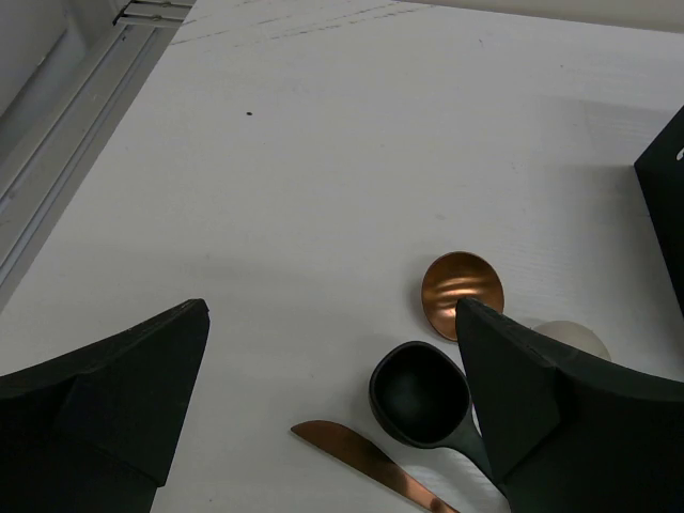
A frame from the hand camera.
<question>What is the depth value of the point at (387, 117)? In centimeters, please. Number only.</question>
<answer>34</answer>
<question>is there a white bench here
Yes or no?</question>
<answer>Yes.</answer>
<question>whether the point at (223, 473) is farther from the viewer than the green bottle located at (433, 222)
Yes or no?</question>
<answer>Can't see any green bottle.</answer>
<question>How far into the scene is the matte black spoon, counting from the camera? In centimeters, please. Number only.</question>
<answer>20</answer>
